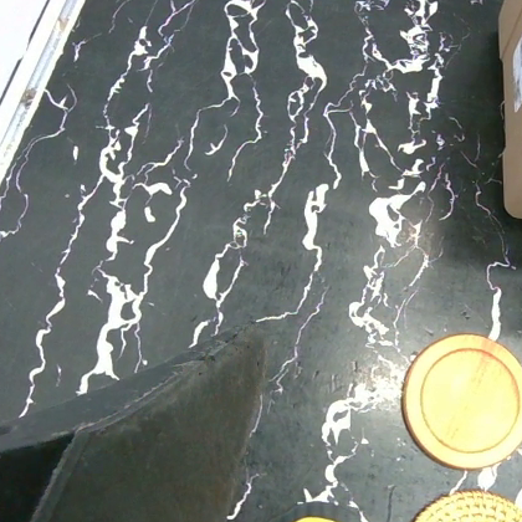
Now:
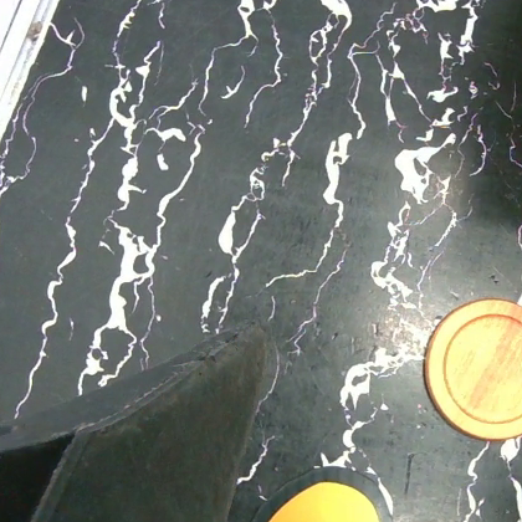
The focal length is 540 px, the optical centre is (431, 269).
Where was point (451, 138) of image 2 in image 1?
[421, 186]
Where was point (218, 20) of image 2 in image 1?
[202, 84]
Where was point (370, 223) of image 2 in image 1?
[348, 266]
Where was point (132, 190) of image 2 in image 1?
[120, 241]
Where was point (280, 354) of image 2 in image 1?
[263, 394]
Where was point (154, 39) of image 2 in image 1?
[143, 102]
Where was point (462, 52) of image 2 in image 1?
[429, 109]
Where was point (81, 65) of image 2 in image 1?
[73, 127]
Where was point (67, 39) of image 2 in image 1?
[60, 103]
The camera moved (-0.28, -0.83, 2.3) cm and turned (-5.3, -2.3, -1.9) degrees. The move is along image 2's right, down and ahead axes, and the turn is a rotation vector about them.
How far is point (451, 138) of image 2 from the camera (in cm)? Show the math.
In image 1: (421, 186)
Lens distortion: small
Without the rotation = (421, 186) rotated by (5.3, 2.3, 1.9) degrees = (446, 134)
Disparity in x = 446 − 451 = -5 px, too small to triangulate
Depth by eye ≈ 38.3 cm
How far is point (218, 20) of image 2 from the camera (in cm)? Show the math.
In image 1: (202, 84)
Lens distortion: small
Without the rotation = (202, 84) rotated by (5.3, 2.3, 1.9) degrees = (226, 22)
Disparity in x = 226 − 218 = 8 px, too small to triangulate
Depth by eye ≈ 37.4 cm
